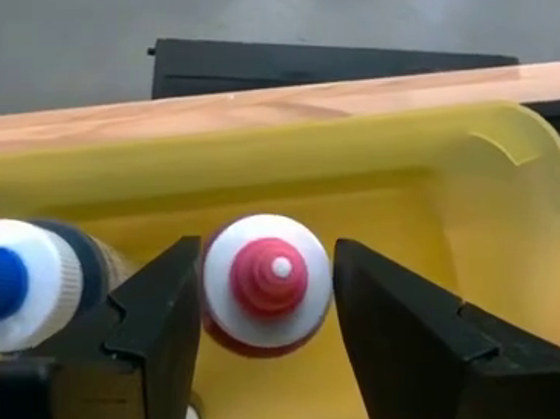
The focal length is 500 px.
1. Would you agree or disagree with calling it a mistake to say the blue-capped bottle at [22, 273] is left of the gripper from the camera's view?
Disagree
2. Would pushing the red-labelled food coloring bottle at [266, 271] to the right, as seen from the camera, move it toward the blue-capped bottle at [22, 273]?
No
